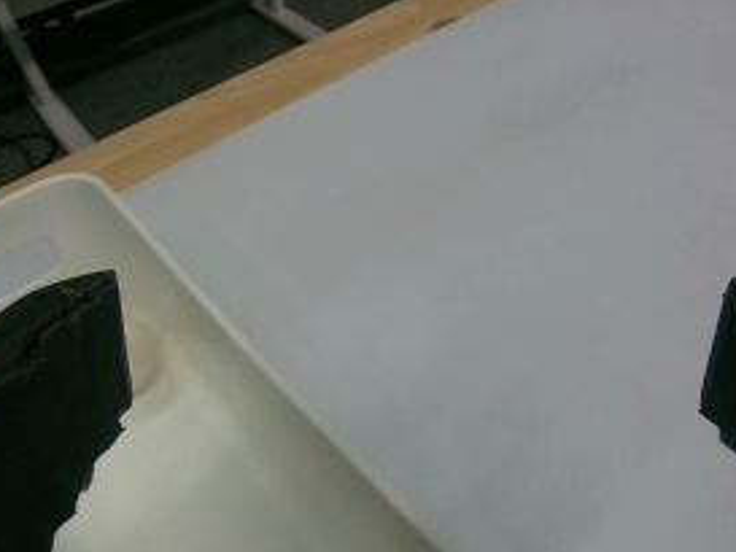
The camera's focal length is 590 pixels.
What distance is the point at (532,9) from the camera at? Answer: 52.0 cm.
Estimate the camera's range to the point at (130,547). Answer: 23.5 cm.
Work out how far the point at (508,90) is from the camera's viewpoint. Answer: 43.9 cm.
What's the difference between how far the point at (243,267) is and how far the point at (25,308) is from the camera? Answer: 25.9 cm.
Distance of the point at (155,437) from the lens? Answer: 26.5 cm.
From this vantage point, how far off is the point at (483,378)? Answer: 27.9 cm.
